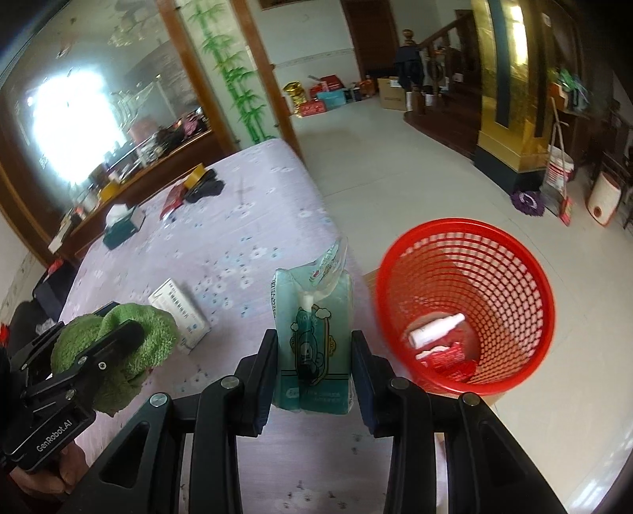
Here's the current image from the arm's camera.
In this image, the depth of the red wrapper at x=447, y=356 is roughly 12in.
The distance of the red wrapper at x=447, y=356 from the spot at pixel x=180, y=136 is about 43in.
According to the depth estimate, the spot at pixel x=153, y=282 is 16in from the camera.
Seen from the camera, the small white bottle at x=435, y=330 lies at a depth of 13in.
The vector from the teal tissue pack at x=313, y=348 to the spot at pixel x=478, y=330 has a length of 14in.
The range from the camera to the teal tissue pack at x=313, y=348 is 4in.
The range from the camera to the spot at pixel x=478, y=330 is 13in.
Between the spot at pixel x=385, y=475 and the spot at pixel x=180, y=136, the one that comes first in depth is the spot at pixel x=385, y=475.
